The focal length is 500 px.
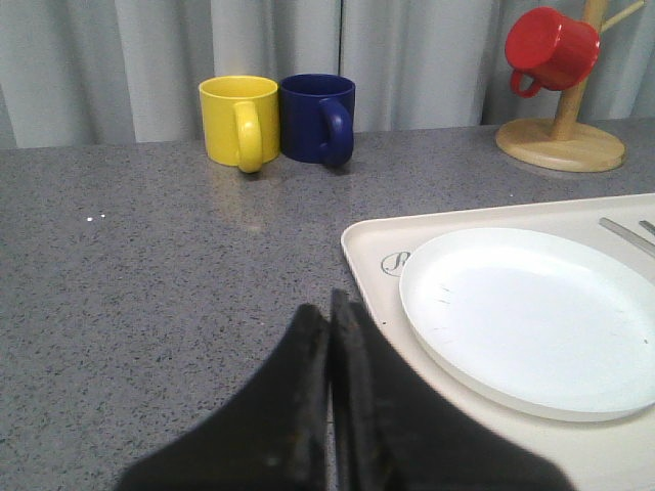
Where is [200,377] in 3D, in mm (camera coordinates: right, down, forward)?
(-79, 95, 310)

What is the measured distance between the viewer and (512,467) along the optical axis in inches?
2.33

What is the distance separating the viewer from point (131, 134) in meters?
0.64

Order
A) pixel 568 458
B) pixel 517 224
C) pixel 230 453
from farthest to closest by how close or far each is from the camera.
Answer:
pixel 517 224
pixel 568 458
pixel 230 453

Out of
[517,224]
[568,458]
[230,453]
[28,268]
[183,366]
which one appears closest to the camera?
[230,453]

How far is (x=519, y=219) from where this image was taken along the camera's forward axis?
1.570 ft

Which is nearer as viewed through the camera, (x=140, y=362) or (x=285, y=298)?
(x=140, y=362)

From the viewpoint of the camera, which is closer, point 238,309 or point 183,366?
point 183,366

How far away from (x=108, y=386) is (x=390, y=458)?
0.946 feet

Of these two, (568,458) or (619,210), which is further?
(619,210)

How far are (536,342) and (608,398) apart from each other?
0.05 metres

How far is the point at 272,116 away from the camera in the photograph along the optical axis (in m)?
0.56

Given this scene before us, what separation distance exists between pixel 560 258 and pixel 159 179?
0.40 meters

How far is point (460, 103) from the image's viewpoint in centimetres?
67.3

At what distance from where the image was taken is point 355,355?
92 mm

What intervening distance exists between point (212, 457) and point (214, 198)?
461 millimetres

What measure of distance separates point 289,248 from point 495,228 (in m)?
0.18

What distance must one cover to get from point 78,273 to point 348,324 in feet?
1.17

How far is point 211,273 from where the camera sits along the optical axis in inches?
15.77

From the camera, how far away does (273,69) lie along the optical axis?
2.073ft

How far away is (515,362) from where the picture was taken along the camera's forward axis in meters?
0.32

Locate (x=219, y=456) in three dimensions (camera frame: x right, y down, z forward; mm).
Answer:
(-13, 28, 61)

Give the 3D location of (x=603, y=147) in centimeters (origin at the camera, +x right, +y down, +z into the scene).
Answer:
(33.2, -9.0, 61.0)
